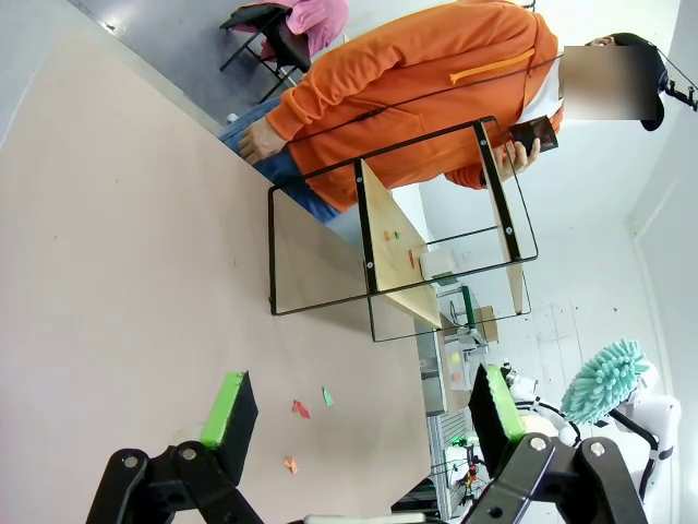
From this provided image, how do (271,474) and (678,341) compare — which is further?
(678,341)

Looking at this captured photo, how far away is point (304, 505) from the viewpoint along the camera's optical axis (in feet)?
1.568

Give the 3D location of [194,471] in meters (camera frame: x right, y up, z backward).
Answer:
(-0.039, -0.046, -0.083)

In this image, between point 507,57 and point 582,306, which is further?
point 582,306

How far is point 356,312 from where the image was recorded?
0.841 m

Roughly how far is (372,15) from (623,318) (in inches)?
138.28

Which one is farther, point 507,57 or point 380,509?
point 380,509

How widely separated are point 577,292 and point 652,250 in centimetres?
92.0

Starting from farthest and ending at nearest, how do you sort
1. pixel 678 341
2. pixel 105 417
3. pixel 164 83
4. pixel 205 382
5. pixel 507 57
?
pixel 678 341, pixel 164 83, pixel 507 57, pixel 205 382, pixel 105 417

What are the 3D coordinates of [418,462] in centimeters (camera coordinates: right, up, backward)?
(16.5, -48.3, -97.5)

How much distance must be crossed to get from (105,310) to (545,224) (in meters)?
4.047

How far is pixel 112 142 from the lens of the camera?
334 millimetres

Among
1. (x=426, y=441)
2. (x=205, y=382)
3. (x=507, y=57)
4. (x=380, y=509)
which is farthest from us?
(x=426, y=441)

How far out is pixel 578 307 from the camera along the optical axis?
11.762 ft

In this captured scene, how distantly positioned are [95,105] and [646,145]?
12.083 feet

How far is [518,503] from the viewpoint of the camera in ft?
0.242

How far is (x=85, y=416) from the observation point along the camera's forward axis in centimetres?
24.0

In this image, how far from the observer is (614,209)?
3379mm

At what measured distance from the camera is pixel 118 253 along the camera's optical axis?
319 millimetres

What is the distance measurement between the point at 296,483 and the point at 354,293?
444 millimetres

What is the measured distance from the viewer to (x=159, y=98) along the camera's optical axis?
1.359ft

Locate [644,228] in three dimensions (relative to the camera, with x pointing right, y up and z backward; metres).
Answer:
(2.910, 0.540, -3.232)

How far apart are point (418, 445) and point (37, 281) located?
0.993 metres
